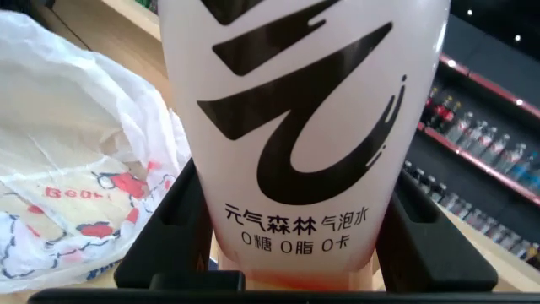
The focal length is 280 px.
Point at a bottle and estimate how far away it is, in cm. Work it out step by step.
Pixel: (460, 127)
Endpoints: (449, 139), (472, 113)
Size in the image = sqrt((472 - 449)**2 + (139 - 113)**2) = 35 px
Real size ~ 22.2 cm
Distance = focal length * real size / size in the image = 280 * 22.2 / 35 = 177.6 cm
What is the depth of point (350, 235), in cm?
7.6
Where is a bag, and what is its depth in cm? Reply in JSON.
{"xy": [94, 148], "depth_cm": 38.2}
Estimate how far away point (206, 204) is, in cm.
8.8
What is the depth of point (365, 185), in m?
0.07
